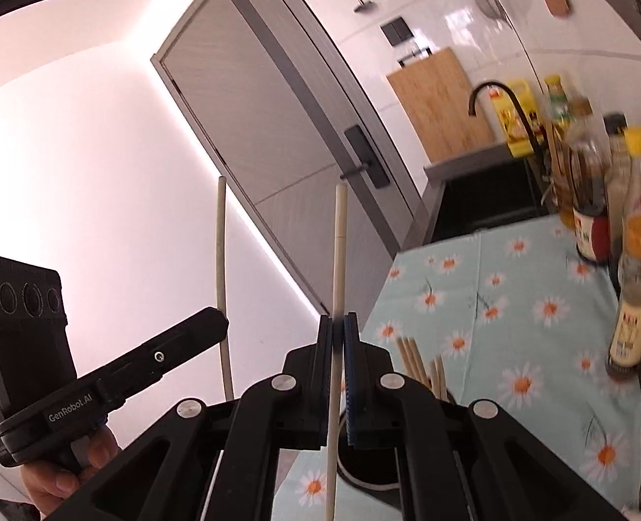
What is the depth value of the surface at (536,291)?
Depth: 390 mm.

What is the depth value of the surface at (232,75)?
Depth: 1171 mm.

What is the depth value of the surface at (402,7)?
Depth: 706 mm.

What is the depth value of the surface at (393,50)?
Depth: 826 mm.

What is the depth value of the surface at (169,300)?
Depth: 1326 mm.

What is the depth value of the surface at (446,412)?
Depth: 72 mm.

